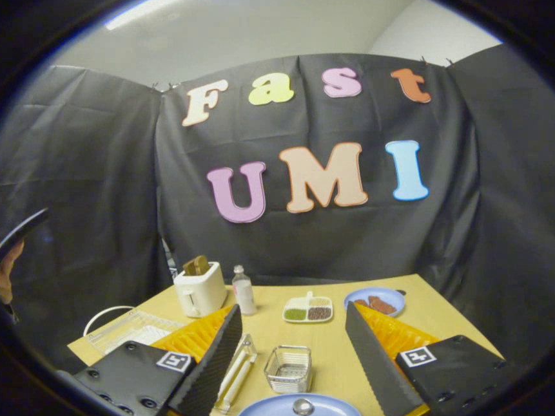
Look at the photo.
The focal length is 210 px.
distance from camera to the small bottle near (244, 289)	0.576 metres.
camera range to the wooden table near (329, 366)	0.324 metres.
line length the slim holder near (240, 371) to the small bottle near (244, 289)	0.291 metres.
